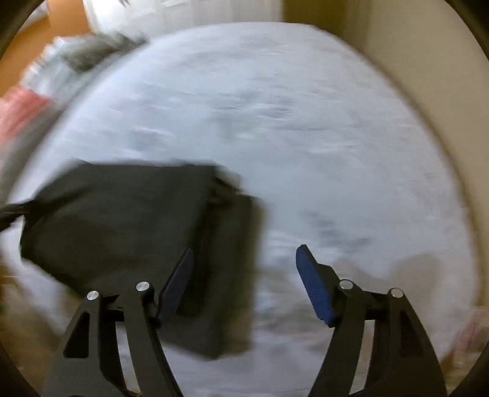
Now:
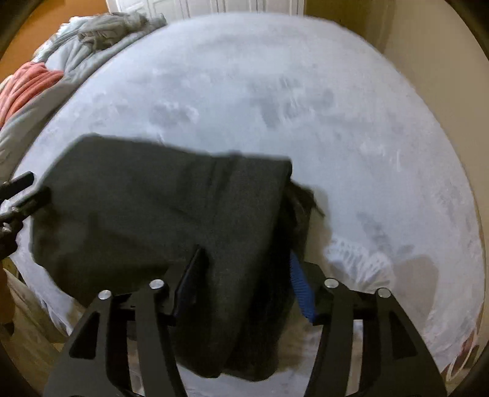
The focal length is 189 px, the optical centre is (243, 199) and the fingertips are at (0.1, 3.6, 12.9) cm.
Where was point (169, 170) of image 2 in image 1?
[135, 183]
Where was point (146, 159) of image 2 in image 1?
[118, 175]
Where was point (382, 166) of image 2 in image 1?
[335, 165]
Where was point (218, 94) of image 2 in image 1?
[186, 114]
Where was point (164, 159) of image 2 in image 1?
[132, 174]
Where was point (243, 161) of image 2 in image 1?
[190, 169]
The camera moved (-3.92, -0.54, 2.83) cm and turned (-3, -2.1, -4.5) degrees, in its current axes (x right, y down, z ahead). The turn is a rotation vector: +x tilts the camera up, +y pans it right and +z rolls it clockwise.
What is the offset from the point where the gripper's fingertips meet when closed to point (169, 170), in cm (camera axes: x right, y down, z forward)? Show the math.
Match in image 1: (135, 183)
Lens distortion: too large to triangulate
Depth by eye ≈ 14.7 cm
Right of the camera ≈ -6.1 cm
Down from the camera ≈ -2.4 cm
Offset = (right, down, depth) - fingertips = (-6.1, -2.4, 14.7) - (0.1, 3.6, 12.9) = (-6.2, -6.0, 1.8) cm
Between the fingers? no
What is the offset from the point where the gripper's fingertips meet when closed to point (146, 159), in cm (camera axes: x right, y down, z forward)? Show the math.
Match in image 1: (118, 175)
Lens distortion: too large to triangulate
Depth by eye ≈ 15.9 cm
Right of the camera ≈ -9.2 cm
Down from the camera ≈ -3.8 cm
Offset = (right, down, depth) - fingertips = (-9.2, -3.8, 15.9) - (0.1, 3.6, 12.9) = (-9.3, -7.4, 3.0) cm
Between the fingers? no
